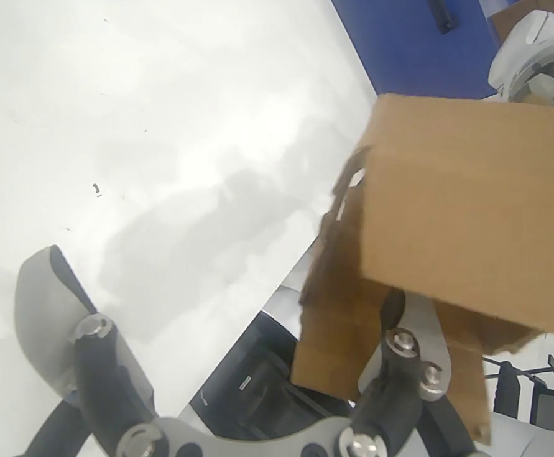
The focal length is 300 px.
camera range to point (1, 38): 22.7 cm
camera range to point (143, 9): 31.2 cm
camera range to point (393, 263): 8.3 cm
